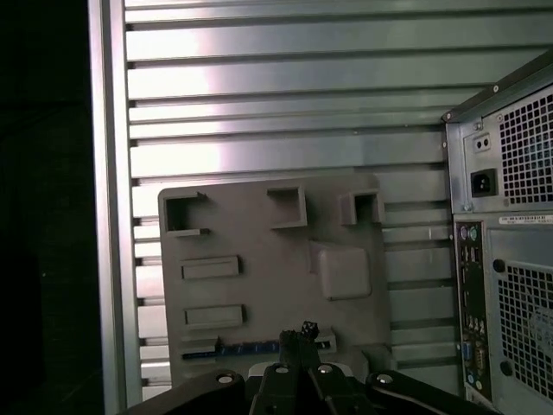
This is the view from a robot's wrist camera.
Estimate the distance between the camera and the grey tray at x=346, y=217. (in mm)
318 millimetres

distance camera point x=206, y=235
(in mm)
334 millimetres

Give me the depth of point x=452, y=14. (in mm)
355 millimetres

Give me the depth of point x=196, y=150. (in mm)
345 millimetres

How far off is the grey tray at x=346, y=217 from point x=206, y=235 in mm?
136 millimetres

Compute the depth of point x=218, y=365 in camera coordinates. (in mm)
322 millimetres

